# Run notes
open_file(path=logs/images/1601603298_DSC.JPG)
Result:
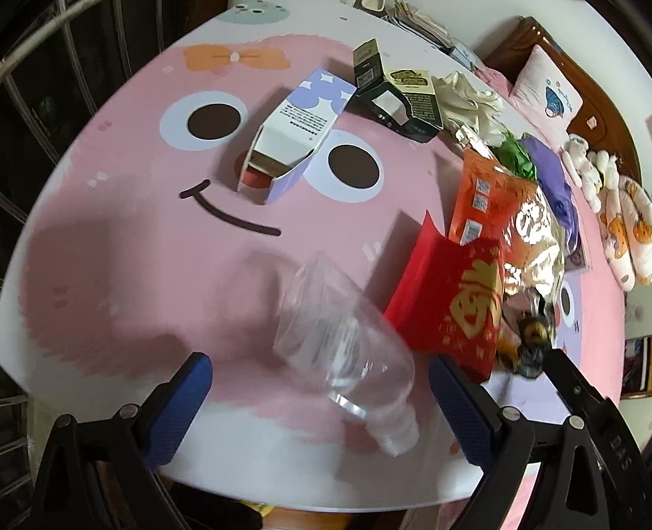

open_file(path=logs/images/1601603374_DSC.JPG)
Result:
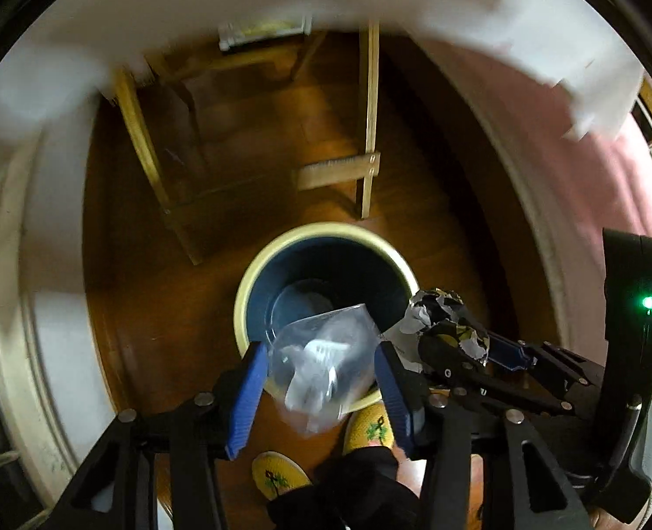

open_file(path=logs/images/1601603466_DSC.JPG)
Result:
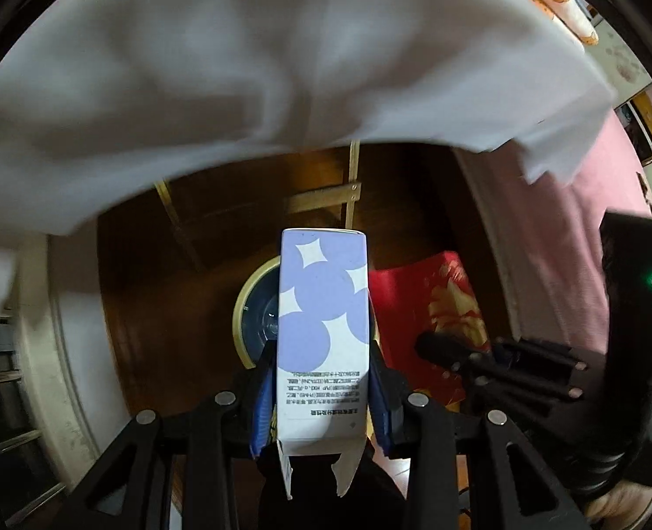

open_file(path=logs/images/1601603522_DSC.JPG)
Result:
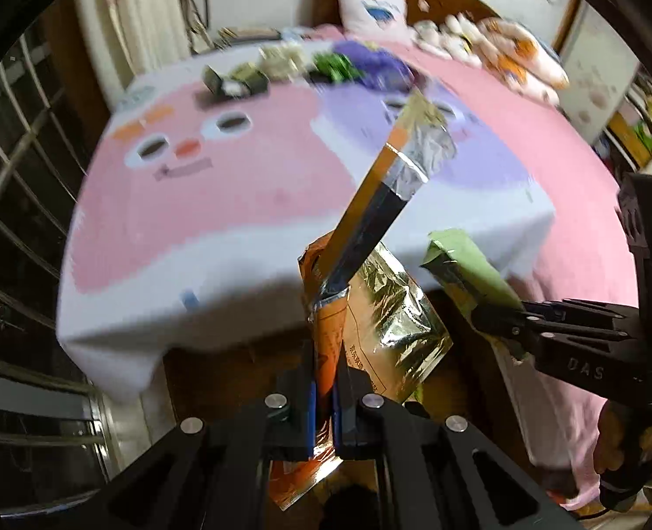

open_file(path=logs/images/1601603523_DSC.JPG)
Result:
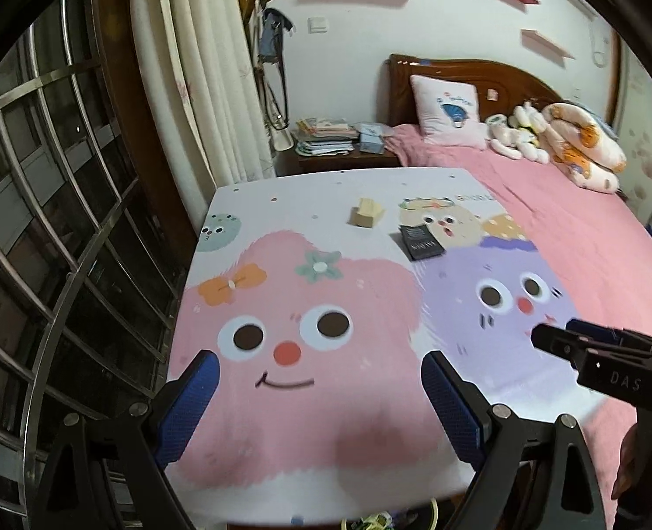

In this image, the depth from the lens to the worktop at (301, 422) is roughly 0.25 m.
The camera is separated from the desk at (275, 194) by 0.57 m.
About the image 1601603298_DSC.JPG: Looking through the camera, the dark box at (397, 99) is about 0.18 m away.
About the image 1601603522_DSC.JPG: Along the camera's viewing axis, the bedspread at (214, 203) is 0.23 m out.
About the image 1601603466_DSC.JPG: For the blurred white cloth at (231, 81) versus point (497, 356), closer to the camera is the blurred white cloth at (231, 81).
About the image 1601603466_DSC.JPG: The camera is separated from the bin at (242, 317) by 0.40 m.
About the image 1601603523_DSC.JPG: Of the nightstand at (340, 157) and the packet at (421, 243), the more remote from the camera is the nightstand.
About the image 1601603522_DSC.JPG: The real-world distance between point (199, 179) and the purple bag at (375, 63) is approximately 0.36 m.
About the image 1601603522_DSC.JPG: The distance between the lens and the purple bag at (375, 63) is 0.37 m.
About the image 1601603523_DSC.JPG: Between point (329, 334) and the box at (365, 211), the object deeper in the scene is the box at (365, 211).
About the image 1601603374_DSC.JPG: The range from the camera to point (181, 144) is 0.60 m.
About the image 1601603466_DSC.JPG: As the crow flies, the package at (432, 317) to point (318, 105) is 0.14 m.
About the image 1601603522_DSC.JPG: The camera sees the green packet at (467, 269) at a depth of 0.15 m.
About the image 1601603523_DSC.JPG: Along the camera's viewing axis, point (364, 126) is 1.19 m out.
